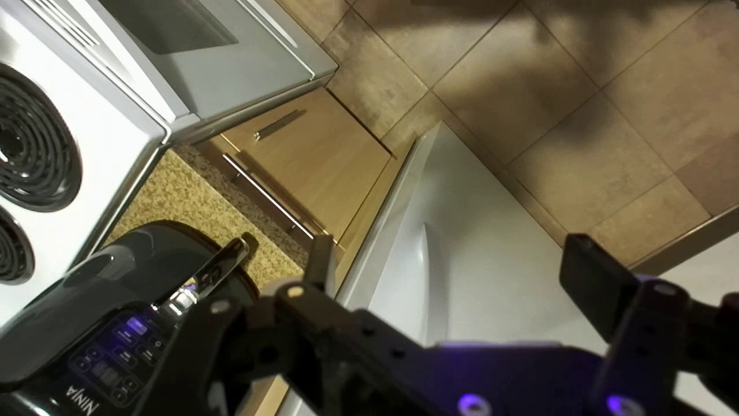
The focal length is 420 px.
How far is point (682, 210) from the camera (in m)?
1.27
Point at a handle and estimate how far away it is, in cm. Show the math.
Location: (227, 156)
Edges: (221, 155), (306, 235)
Span in pixels = sqrt((306 - 221)^2 + (235 - 155)^2) = 117 px
Physical span: about 20.0 cm
Depth = focal length * physical span / span in pixels = 420 * 20.0 / 117 = 71.8 cm
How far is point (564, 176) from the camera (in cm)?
131.9
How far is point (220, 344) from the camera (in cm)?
9.4
